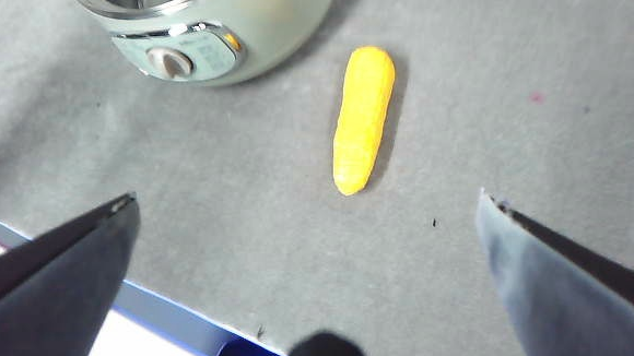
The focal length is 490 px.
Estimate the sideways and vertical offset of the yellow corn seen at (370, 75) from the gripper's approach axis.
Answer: 42 millimetres to the right; 49 millimetres down
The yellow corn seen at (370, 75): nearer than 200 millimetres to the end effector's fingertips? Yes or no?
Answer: no
